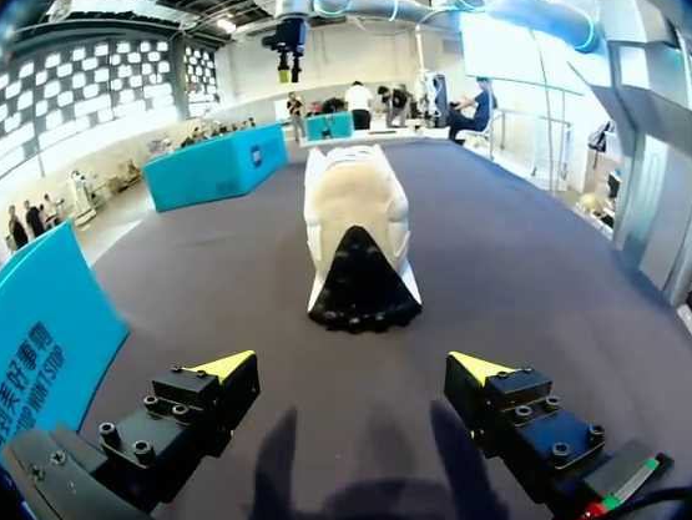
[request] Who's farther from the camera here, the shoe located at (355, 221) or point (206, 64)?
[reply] Point (206, 64) is more distant.
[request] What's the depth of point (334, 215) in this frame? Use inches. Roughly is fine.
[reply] It's about 6 inches away.
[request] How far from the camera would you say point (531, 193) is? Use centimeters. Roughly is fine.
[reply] Roughly 41 centimeters from the viewpoint.
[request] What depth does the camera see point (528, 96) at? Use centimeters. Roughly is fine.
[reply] About 242 centimeters from the camera.
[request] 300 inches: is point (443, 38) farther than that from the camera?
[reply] no
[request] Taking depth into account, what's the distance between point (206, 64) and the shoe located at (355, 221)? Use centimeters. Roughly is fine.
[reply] Just about 768 centimeters.
